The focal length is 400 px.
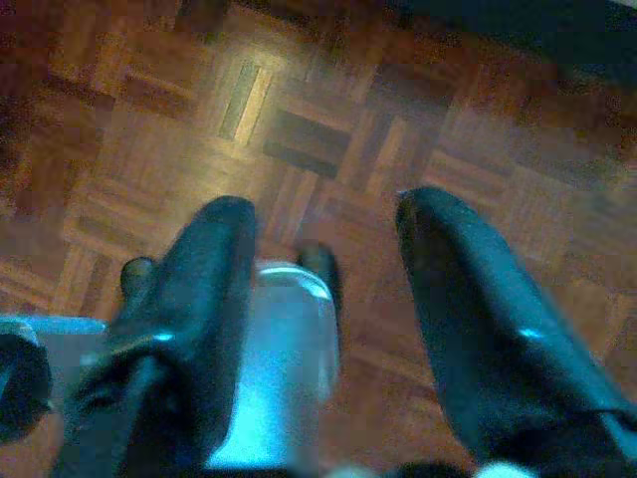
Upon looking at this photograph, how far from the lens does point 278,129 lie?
2.064 feet

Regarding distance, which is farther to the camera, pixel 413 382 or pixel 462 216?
pixel 413 382

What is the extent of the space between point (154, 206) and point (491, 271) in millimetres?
655

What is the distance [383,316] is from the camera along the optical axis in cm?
64.4

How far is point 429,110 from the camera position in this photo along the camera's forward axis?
61.6 cm

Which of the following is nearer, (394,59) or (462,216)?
(462,216)

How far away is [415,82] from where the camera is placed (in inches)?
24.12

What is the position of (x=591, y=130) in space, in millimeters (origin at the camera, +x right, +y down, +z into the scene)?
(425, -160, 608)

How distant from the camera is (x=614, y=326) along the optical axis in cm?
63.5

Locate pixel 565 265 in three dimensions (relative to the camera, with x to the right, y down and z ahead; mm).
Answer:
(401, 50, 633)

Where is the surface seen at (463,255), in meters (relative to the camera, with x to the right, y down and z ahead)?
(0.024, 0.004, 0.066)

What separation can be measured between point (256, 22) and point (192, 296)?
661mm

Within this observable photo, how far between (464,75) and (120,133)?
0.554 m

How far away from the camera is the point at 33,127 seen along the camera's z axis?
2.153 ft

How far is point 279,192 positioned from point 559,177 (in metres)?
0.446

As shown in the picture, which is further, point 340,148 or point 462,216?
point 340,148

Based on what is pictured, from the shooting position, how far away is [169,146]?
63.7 centimetres

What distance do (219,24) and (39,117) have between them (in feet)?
1.112

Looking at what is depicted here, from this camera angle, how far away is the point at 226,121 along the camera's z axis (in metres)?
0.632

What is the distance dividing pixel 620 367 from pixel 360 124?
579 mm

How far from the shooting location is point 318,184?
2.082 feet
